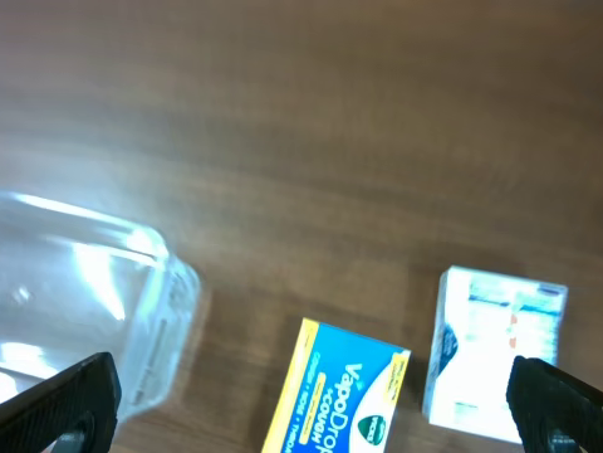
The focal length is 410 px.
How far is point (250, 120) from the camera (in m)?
0.378
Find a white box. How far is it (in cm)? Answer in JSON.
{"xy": [491, 346], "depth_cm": 27.2}
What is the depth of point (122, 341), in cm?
32.5
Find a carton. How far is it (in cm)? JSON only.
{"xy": [334, 397], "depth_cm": 28.0}
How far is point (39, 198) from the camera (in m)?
0.363
